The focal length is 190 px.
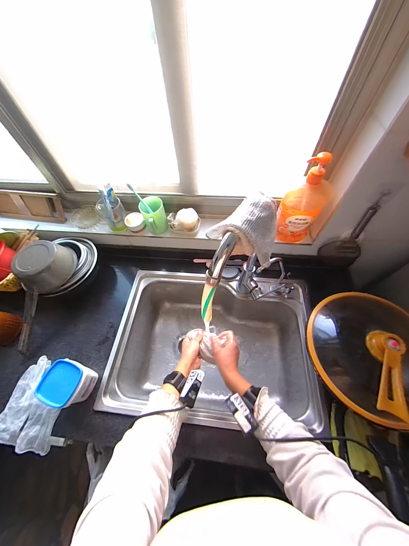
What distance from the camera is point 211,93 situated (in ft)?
1.665

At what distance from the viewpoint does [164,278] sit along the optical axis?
753mm

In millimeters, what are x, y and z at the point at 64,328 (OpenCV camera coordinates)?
(-499, 199, 690)

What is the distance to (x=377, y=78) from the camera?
0.375 metres

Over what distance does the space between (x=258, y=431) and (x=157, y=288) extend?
21.91 inches

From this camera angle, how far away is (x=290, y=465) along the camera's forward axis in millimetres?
320

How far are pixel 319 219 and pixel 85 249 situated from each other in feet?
2.619

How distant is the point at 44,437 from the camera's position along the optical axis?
0.499m

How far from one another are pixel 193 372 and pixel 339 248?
57.6 cm

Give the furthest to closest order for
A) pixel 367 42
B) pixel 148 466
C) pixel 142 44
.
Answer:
pixel 142 44 → pixel 367 42 → pixel 148 466

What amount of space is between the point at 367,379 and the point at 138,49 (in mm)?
1122

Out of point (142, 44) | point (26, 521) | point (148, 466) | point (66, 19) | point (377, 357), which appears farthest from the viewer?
point (26, 521)

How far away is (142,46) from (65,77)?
0.259m

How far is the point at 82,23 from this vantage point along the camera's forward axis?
20.27 inches

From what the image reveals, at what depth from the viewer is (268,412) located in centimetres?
38.2

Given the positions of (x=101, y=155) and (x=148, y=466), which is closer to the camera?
(x=148, y=466)

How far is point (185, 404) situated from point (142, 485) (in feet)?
0.439

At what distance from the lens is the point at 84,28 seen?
0.525m

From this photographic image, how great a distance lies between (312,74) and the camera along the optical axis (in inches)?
16.20

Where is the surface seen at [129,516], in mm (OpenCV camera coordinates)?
(-88, 284, 225)

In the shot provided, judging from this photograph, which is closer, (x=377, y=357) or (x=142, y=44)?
(x=377, y=357)

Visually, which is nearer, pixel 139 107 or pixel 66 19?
pixel 66 19

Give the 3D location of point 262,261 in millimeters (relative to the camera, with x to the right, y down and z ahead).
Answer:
(104, -20, 346)
